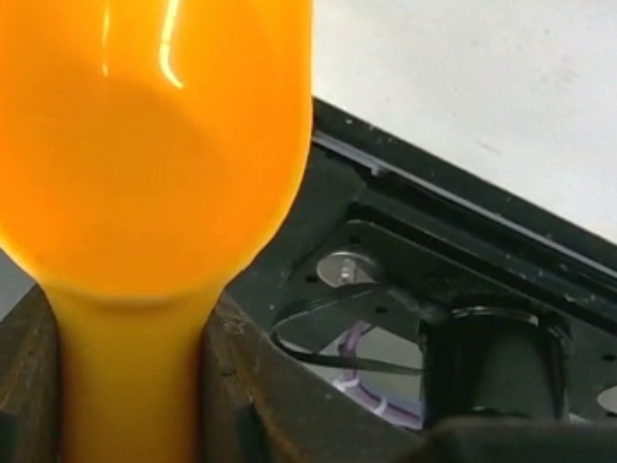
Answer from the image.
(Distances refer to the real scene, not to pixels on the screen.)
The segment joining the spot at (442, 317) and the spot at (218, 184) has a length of 29cm.
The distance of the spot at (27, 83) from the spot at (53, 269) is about 3cm.
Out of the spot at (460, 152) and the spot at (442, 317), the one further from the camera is the spot at (442, 317).
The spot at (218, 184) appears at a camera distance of 12cm.
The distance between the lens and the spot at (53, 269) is 11cm.
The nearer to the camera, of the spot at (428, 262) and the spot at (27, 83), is the spot at (27, 83).
